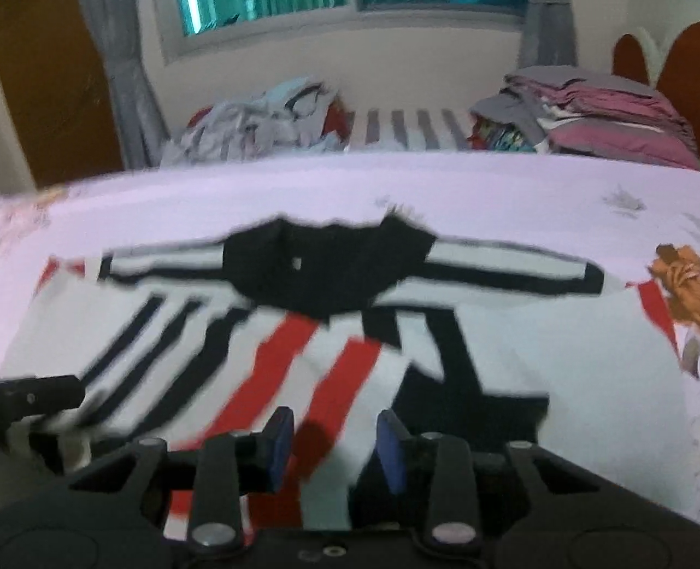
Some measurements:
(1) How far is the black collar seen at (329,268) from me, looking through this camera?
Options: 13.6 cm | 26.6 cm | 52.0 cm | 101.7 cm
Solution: 26.6 cm
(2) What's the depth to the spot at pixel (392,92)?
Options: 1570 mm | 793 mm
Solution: 1570 mm
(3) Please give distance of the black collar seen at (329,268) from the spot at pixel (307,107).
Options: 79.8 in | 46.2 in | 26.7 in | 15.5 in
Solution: 46.2 in
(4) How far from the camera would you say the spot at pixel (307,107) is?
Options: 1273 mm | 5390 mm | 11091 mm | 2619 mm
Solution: 1273 mm
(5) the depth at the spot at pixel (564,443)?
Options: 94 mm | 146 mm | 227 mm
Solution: 146 mm
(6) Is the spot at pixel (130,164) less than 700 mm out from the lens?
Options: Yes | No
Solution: No
